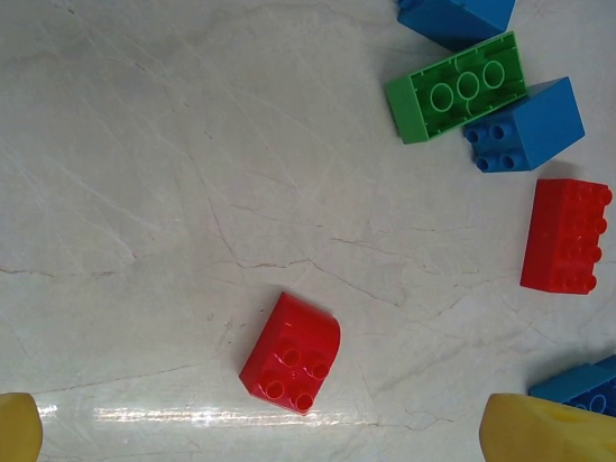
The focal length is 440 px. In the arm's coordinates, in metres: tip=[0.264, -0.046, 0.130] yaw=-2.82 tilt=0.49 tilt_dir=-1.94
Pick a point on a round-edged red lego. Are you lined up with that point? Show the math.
Round-edged red lego: pixel (292, 352)
Spot straight below the gripper: (178, 308)
Gap right in the picture ≈ 0.046 m
Gap up in the picture ≈ -0.020 m
Picture right, in the arm's axes = (cos(yaw), sin(yaw)) = (cos(-2.82), sin(-2.82)) = (-0.949, -0.316)
Picture up, in the arm's axes = (-sin(yaw), cos(yaw)) = (0.316, -0.949)
Move = gap right · picture right + gap up · picture up = 0.046 · (-0.949, -0.316) + (-0.020) · (0.316, -0.949) = (-0.050, 0.004) m
New position = tip + move = (0.264, -0.046) + (-0.050, 0.004) = (0.214, -0.042) m
Distance to move = √((-0.050)² + 0.004²) = 0.050 m
Lined up (within 0.02 m)? 0.050 ≥ 0.02, so no
